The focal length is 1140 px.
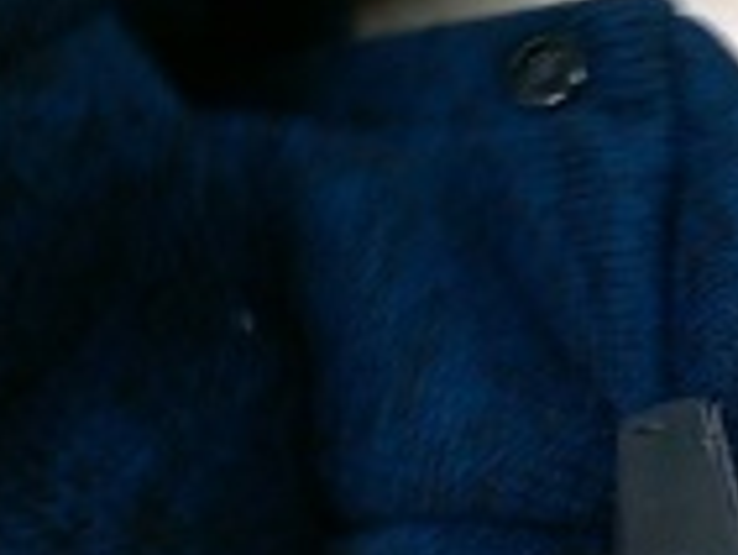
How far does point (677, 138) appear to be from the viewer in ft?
0.450

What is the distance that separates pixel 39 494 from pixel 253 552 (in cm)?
2.0

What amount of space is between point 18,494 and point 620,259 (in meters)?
0.063

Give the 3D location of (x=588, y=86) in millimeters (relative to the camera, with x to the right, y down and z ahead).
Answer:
(28, -24, 145)

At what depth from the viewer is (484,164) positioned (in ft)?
0.459

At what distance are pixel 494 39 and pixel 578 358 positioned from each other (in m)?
0.054

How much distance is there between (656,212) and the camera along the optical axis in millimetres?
126

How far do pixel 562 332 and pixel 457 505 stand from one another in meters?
0.024

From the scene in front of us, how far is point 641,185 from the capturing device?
12.9 cm

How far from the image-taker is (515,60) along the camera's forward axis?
152 mm

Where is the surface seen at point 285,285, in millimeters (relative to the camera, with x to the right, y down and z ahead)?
(-9, 1, 133)

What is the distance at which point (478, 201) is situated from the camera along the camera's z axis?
5.37 inches

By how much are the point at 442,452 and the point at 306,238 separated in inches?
1.27

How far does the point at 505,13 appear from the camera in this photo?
17.5 cm

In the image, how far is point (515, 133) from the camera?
142mm

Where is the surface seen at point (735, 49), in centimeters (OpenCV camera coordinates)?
(5.1, -3.2, 15.7)

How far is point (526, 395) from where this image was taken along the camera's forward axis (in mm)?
117
